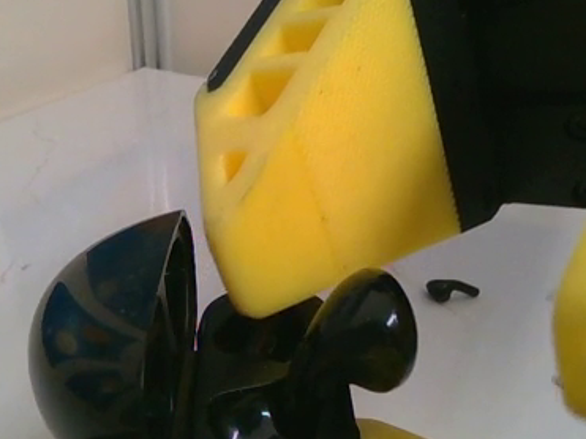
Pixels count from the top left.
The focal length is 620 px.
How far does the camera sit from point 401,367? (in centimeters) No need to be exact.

8 centimeters

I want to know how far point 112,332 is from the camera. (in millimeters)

64 millimeters

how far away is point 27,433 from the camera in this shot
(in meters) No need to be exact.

0.28 meters

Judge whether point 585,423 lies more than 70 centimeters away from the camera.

No

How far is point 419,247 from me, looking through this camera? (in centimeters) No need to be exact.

12 centimeters

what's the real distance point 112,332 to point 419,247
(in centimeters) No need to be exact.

7 centimeters

